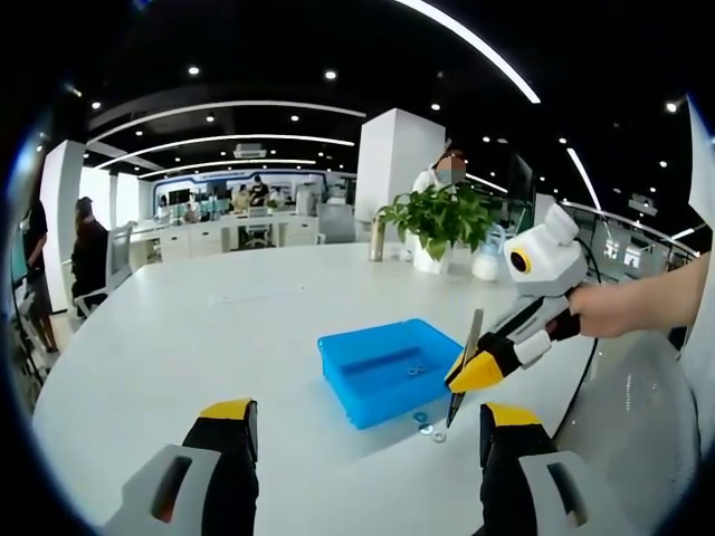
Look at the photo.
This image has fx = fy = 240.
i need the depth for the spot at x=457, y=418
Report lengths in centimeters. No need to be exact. Close to 24 centimeters.
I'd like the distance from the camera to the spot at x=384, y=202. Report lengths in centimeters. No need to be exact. Depth: 301 centimeters.
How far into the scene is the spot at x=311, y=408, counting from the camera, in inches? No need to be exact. Approximately 10 inches.
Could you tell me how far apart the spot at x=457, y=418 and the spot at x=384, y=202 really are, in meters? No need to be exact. It comes to 3.07 meters.
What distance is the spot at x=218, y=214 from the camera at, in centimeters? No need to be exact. The camera is 426 centimeters from the spot at x=218, y=214.
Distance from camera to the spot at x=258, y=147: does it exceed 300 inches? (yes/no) No.
